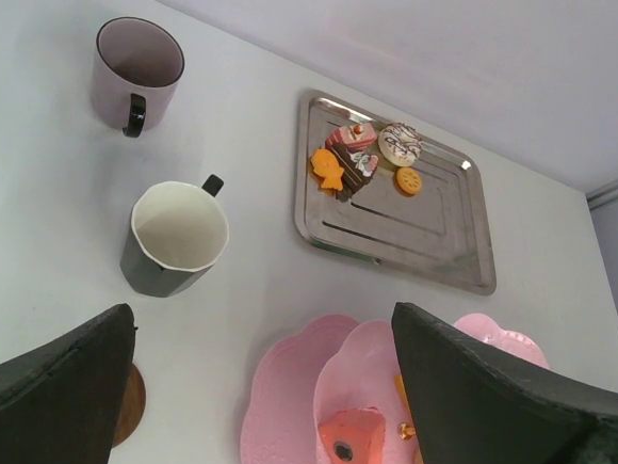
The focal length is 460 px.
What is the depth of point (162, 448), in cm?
42.0
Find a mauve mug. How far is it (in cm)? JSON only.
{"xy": [139, 59], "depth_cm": 51.3}
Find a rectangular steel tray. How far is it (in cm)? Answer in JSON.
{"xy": [421, 234], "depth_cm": 67.6}
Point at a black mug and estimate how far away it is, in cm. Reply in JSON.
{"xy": [177, 239], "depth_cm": 46.2}
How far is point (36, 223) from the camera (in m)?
0.445
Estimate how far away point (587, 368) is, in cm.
73.3
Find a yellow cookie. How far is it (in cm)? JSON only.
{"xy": [408, 181], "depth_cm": 69.2}
